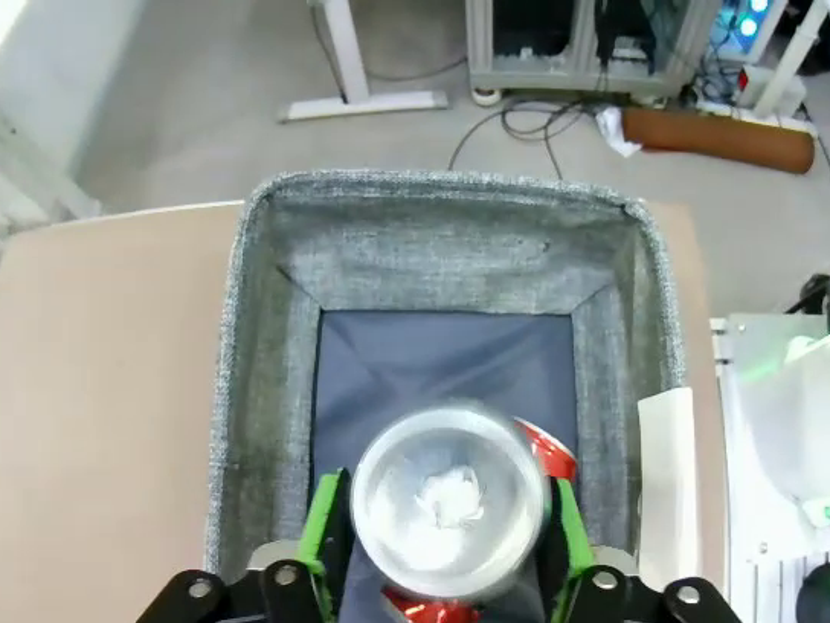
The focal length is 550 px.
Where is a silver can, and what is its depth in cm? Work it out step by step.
Location: (450, 492)
Edge pixels: (404, 589), (493, 410)
Apparent size = sqrt((493 - 404)**2 + (589 - 410)**2) = 200 px
True size ~ 4.7 cm
Depth = focal length * true size / apparent size = 550 * 4.7 / 200 = 12.9 cm
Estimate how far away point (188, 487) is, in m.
0.348
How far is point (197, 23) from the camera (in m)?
1.572
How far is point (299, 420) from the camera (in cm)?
33.7
